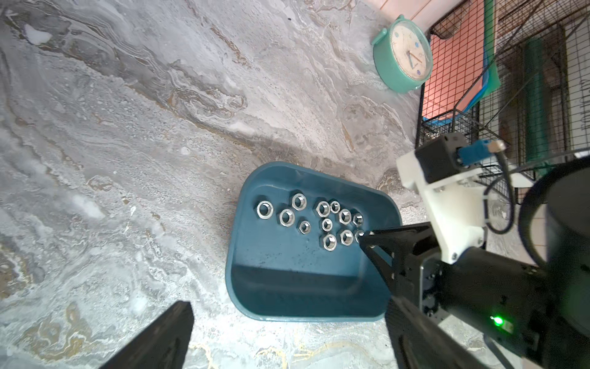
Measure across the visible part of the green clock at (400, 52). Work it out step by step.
Actual size: about 12.3 cm
Edges: (382, 29), (423, 83)
Size in the image = sqrt((423 - 382)^2 + (83 - 29)^2) = 68 px
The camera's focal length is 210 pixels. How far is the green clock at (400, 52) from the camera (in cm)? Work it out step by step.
Distance from the camera = focal length * actual size / size in the image = 210 * 12.3 / 68 = 38.0 cm
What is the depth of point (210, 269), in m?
0.259
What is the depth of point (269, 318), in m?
0.215
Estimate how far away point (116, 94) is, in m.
0.240
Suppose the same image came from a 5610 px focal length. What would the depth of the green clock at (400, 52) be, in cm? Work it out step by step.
Distance from the camera = focal length * actual size / size in the image = 5610 * 12.3 / 68 = 1014.8 cm
